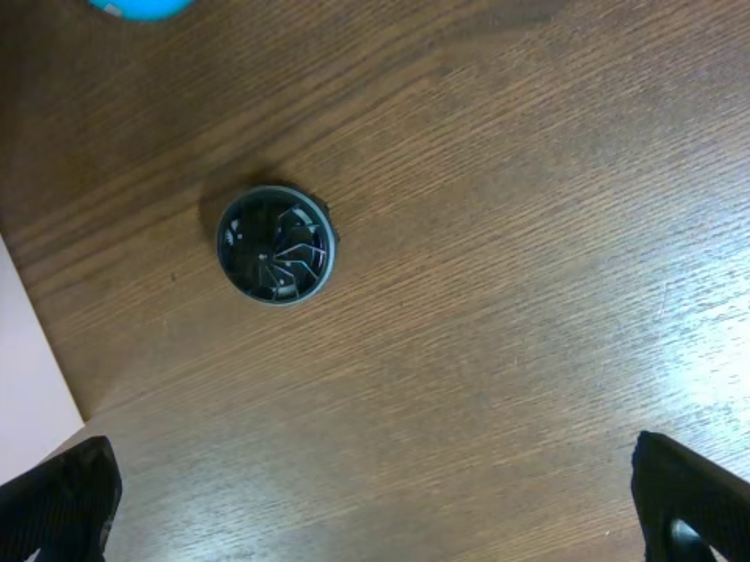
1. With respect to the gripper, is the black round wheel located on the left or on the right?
Left.
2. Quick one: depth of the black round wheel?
21.6 cm.
